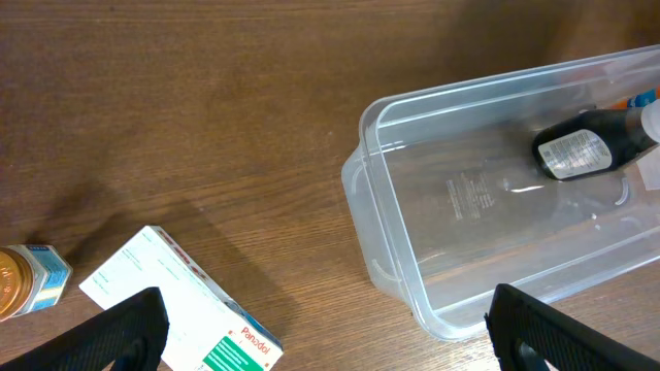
Question: Estimate the left/right move needed to align the gripper with the gold lid. Measure in mm.
Answer: left 164

Question: Euclidean distance, fingertips → the dark bottle, in mm? Digits only.
Answer: 264

Question: How far must the fingertips go to be at the container located at (470, 225), in mm? Digits only.
Answer: 231

Question: how far forward must the claw go to be level with the gold lid
Measure in mm. Digits only.
Answer: 63

